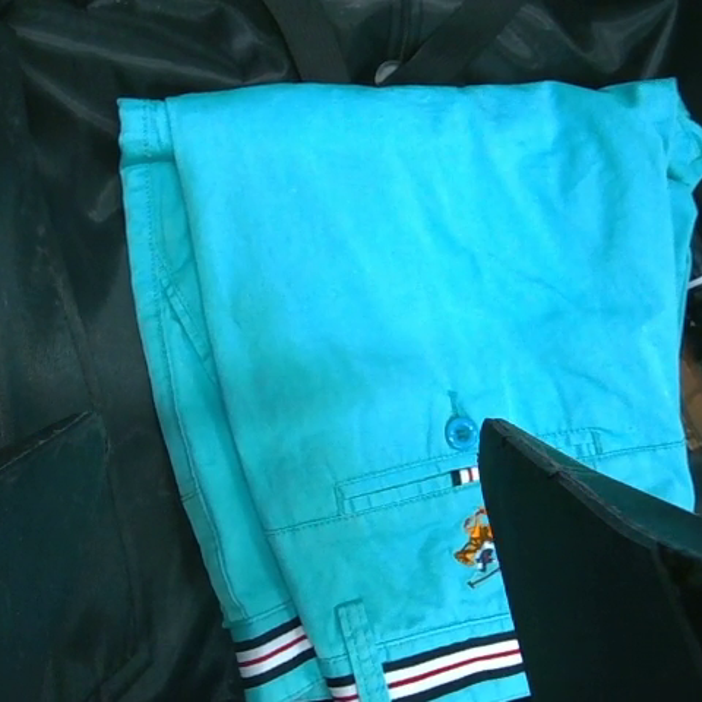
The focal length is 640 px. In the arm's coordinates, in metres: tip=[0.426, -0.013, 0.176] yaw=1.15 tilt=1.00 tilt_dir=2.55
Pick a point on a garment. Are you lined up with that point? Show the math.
Garment: at (417, 284)
Spot straight below the gripper: (223, 425)
Error right in the image ≈ 0.087 m
Error up in the image ≈ 0.067 m
Image right, in the arm's axes = (cos(yaw), sin(yaw)) = (cos(1.15), sin(1.15)) = (0.408, 0.913)
Image up, in the arm's axes = (-sin(yaw), cos(yaw)) = (-0.913, 0.408)
Move = error right × image right + error up × image up = 0.087 × (0.408, 0.913) + 0.067 × (-0.913, 0.408) = (-0.026, 0.107) m
Goal = tip + move = (0.426, -0.013) + (-0.026, 0.107) = (0.400, 0.094) m
Length of the move = √((-0.026)² + 0.107²) = 0.110 m
Lined up (within 0.02 m)? 0.110 ≥ 0.02, so no
